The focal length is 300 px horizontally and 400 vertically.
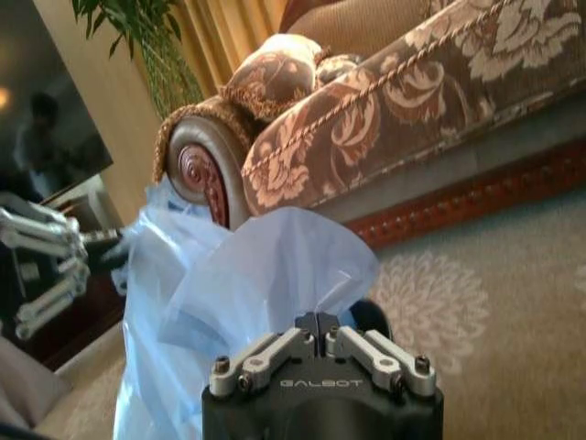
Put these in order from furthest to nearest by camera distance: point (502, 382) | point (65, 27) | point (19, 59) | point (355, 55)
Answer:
point (65, 27) → point (19, 59) → point (355, 55) → point (502, 382)

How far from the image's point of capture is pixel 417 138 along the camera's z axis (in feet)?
2.329

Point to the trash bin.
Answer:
[371,317]

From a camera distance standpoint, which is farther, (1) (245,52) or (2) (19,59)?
(1) (245,52)

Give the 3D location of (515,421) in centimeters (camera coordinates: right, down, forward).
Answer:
(36.4, 24.3, 49.0)

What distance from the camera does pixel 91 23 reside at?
1.802m

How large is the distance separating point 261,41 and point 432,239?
2049 mm

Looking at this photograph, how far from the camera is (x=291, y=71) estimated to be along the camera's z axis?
1.013 metres

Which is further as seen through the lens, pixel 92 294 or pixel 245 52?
pixel 245 52

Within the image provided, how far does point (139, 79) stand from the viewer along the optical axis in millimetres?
2441

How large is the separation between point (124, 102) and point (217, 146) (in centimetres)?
179.5

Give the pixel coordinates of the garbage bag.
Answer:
(266, 283)

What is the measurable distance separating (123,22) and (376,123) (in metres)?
1.770

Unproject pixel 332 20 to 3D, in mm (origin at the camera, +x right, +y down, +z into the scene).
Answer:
(190, -791, 1524)

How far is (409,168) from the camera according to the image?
0.815 metres

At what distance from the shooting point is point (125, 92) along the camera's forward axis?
2.339 metres

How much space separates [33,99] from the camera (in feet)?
6.011

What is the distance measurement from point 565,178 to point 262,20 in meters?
2.263

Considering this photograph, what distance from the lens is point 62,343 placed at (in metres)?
1.802
